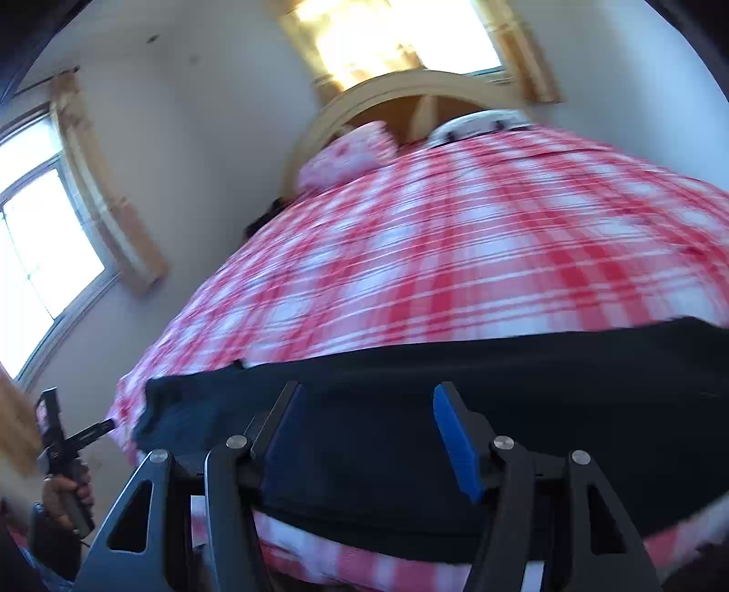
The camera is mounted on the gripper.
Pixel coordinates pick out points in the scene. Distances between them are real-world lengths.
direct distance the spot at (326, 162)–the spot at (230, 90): 132.3 cm
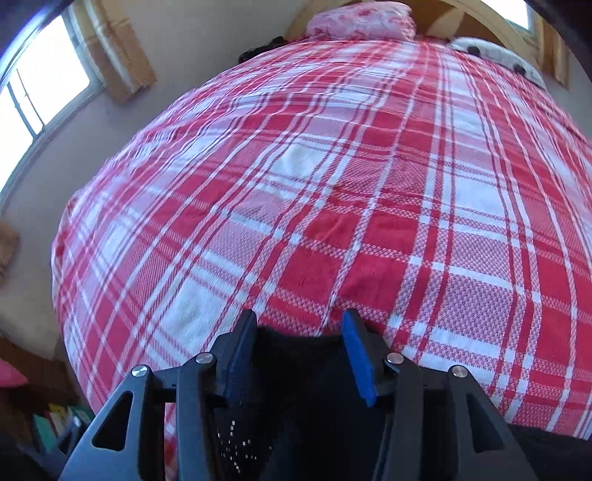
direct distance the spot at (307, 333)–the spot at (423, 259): 7.7 cm
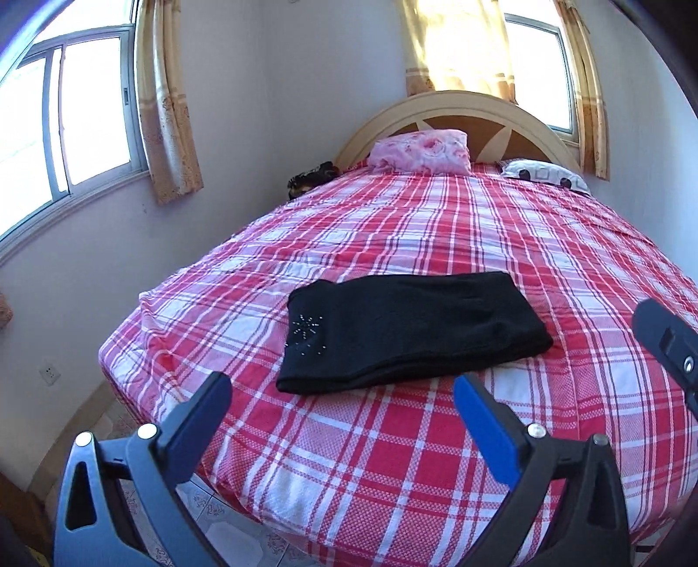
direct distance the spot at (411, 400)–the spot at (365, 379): 4.5 cm
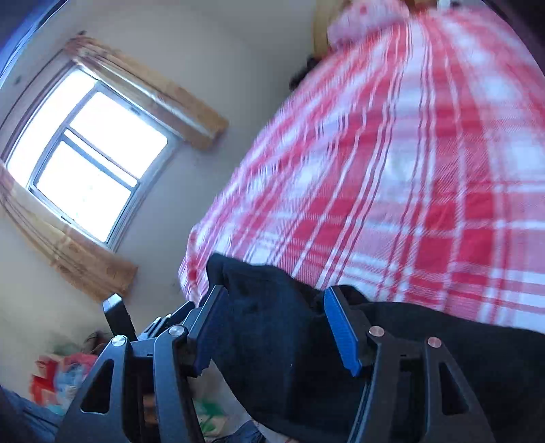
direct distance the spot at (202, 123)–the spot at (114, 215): 94.7 cm
